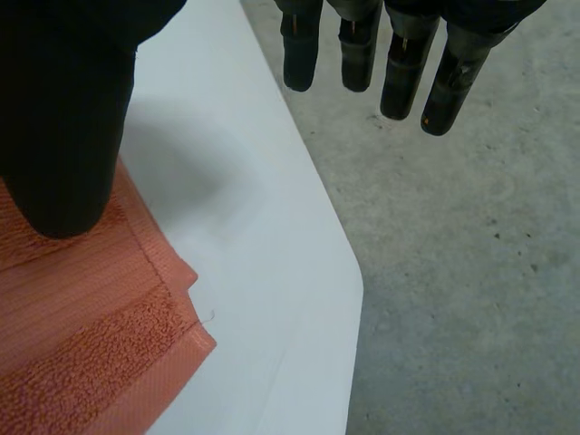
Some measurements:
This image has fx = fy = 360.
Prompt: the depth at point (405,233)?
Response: 55.5 centimetres from the camera.

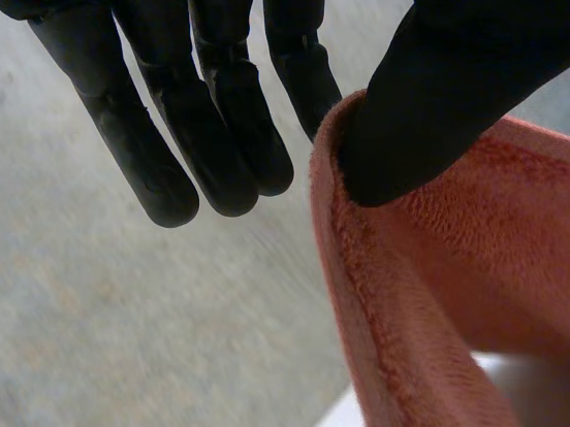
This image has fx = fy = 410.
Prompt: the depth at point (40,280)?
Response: 63.1 centimetres from the camera.

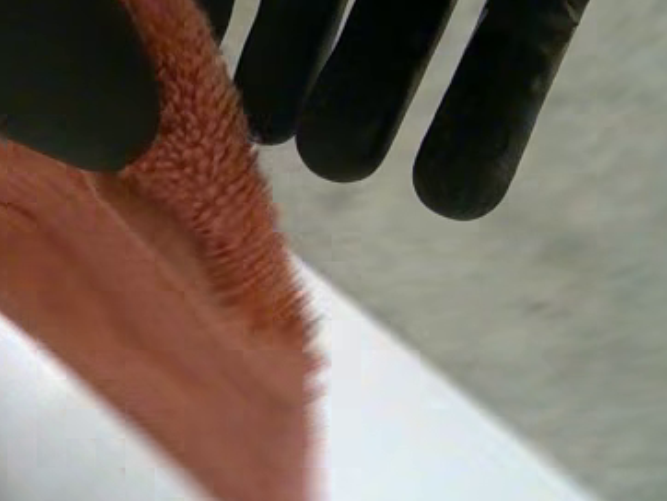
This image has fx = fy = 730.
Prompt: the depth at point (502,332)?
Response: 69.2 centimetres from the camera.

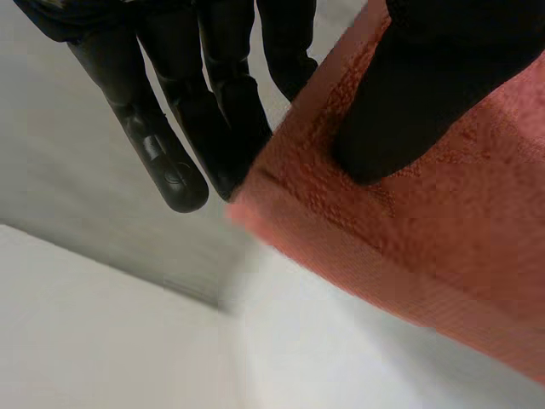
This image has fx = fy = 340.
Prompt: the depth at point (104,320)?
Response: 48.4 centimetres from the camera.

